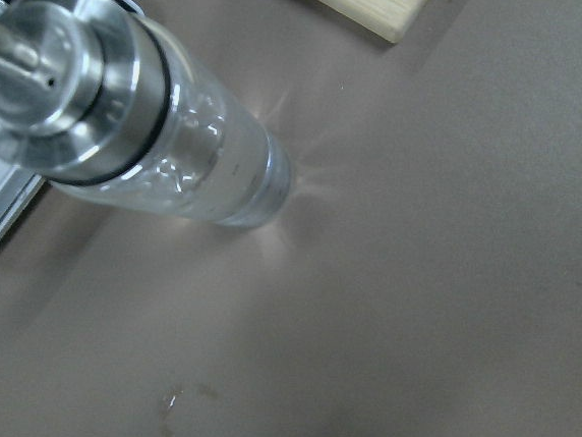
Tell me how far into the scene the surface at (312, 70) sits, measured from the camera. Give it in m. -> Its depth is about 0.278 meters.
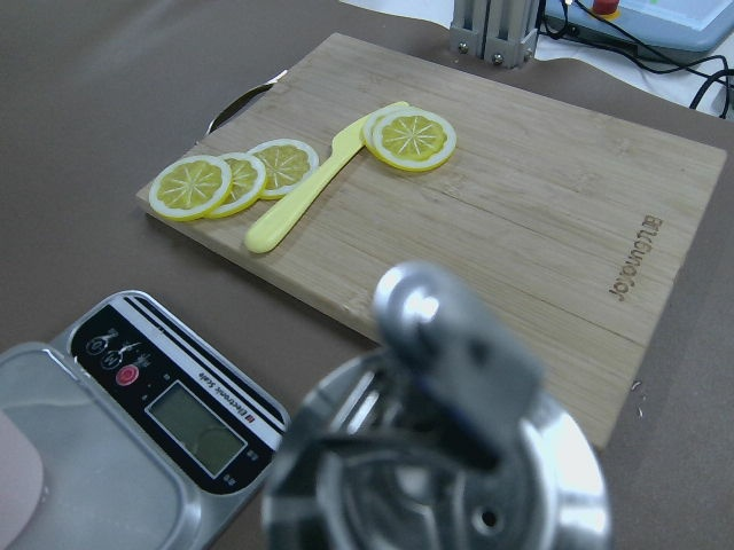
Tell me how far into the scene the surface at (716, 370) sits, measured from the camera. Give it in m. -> Its depth is about 0.279 meters.
